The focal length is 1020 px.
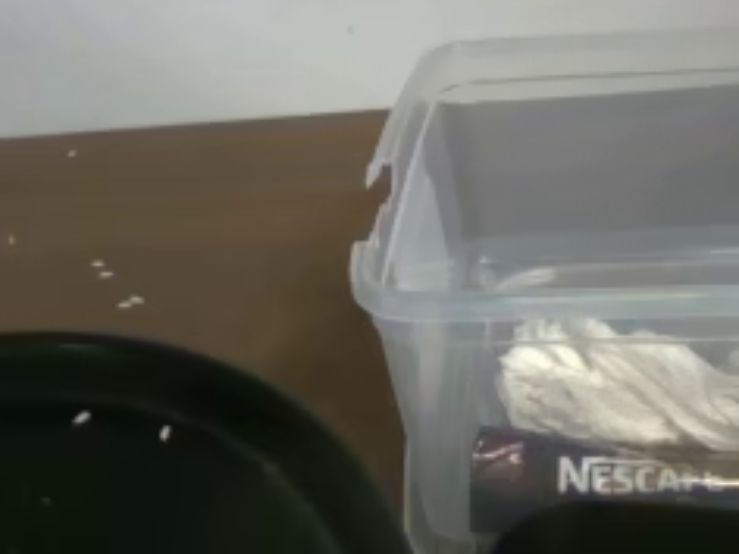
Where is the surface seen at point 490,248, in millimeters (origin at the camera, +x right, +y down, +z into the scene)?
(54, -13, 447)

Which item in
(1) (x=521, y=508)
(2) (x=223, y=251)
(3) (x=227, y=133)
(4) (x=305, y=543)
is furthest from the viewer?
(3) (x=227, y=133)

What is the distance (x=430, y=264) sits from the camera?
33.3cm

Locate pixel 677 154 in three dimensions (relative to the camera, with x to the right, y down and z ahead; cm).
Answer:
(13.0, -5.1, 41.3)

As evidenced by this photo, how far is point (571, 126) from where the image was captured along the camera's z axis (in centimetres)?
41.1

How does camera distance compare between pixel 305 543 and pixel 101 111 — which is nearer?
pixel 305 543

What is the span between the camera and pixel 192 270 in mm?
496

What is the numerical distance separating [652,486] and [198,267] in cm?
27.3

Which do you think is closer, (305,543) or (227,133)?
(305,543)

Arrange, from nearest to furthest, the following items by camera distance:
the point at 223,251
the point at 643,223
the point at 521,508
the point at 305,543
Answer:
the point at 521,508
the point at 305,543
the point at 643,223
the point at 223,251

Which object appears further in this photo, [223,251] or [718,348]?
[223,251]

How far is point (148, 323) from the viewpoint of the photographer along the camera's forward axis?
0.46m

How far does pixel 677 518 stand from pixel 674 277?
0.18 m

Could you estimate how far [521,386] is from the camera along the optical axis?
0.29m

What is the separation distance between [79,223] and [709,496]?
0.38 metres

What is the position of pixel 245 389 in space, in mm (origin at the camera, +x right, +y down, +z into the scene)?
(-43, 40, 381)

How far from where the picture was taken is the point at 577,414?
297mm

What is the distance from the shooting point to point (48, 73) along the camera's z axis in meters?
0.65

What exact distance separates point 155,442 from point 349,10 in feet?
1.04

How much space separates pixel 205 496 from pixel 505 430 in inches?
4.43

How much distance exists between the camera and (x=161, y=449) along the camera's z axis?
0.38 meters

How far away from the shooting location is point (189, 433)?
1.257 ft

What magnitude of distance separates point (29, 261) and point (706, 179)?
1.081 feet
